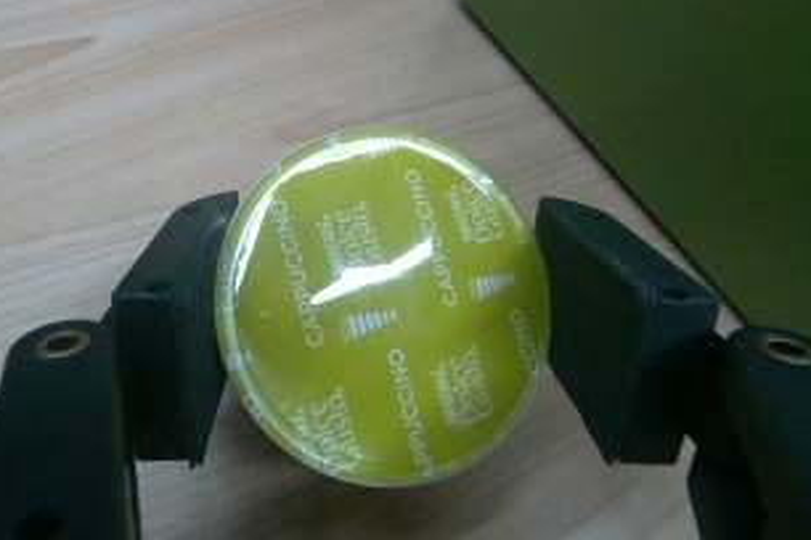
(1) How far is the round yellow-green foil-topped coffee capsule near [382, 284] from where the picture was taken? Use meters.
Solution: 0.087 m
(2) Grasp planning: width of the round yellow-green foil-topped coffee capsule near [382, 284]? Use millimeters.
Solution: 50 mm
